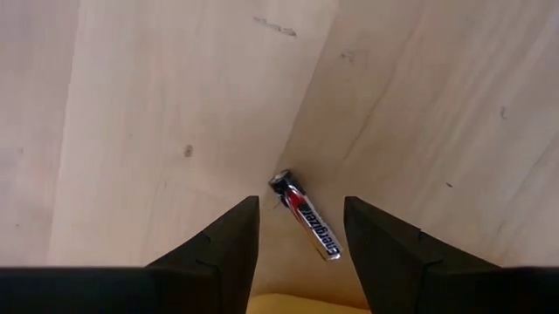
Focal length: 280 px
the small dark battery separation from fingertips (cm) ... 1.5
